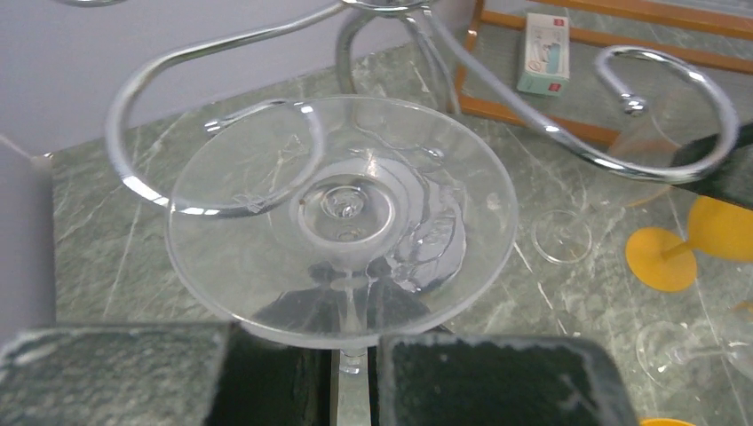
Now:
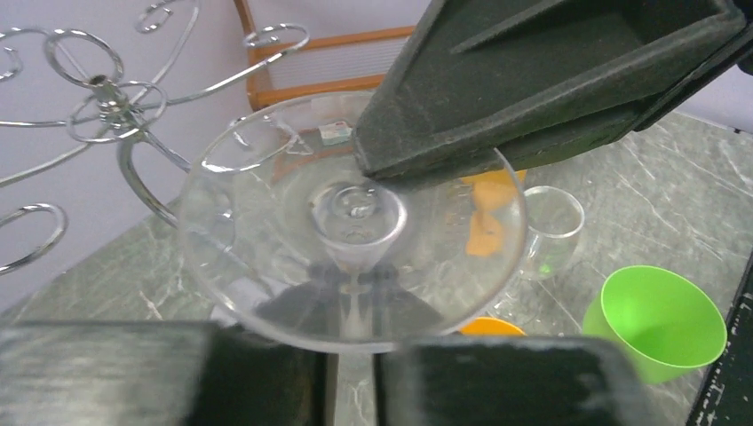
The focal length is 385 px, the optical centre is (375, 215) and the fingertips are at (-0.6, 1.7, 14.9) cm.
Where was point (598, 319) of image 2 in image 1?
out of view
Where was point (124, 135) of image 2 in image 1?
[383, 9]
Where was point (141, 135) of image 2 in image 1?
[401, 14]
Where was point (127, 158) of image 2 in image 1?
[356, 28]
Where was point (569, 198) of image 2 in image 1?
out of view
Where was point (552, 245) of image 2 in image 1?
out of view
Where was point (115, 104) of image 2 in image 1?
out of view
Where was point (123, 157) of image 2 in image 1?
[352, 25]
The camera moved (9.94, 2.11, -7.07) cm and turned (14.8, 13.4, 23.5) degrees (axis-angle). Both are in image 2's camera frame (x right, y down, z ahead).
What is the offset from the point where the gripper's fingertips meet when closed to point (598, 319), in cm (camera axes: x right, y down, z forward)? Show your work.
Match in image 1: out of view, so can't triangulate
Depth by eye ≈ 30.0 cm
Right of the camera ≈ 17.6 cm
Down from the camera ≈ 8.2 cm
From the fingertips = (right, down, depth) - fingertips = (17.6, 8.2, 30.0) - (-0.6, 1.7, 14.9) = (18.2, 6.5, 15.1) cm
Between the fingers? no
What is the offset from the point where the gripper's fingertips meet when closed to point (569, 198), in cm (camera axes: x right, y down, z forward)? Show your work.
Match in image 1: out of view, so can't triangulate
Depth by eye ≈ 34.5 cm
Right of the camera ≈ 17.6 cm
Down from the camera ≈ -1.5 cm
From the fingertips = (right, down, depth) - fingertips = (17.6, -1.5, 34.5) - (-0.6, 1.7, 14.9) = (18.2, -3.2, 19.6) cm
Between the fingers? no
